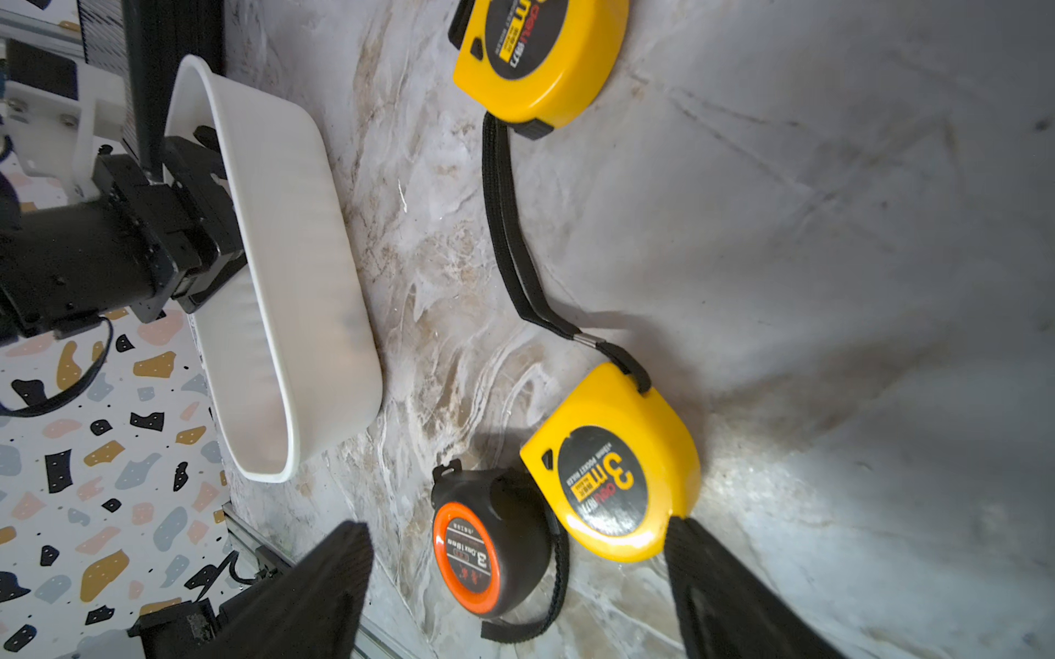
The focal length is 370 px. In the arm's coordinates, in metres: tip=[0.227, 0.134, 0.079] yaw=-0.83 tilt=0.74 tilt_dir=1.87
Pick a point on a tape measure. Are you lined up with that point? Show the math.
Tape measure: at (536, 49)
Going straight down, the gripper lands at: (599, 470)
Error right in the image: about -0.024 m
Error up in the image: about 0.126 m
Image right, in the arm's axes = (cos(yaw), sin(yaw)) = (cos(-0.83), sin(-0.83)) = (0.675, -0.738)
Image up, in the arm's axes = (-sin(yaw), cos(yaw)) = (0.738, 0.675)
Move = error right * image right + error up * image up = -0.024 * (0.675, -0.738) + 0.126 * (0.738, 0.675) = (0.077, 0.103) m
New position = tip + move = (0.227, 0.134) + (0.077, 0.103) = (0.304, 0.237) m
Length of the move = sqrt(0.077^2 + 0.103^2) = 0.129 m
Lined up (within 0.02 m)? 0.129 >= 0.02, so no
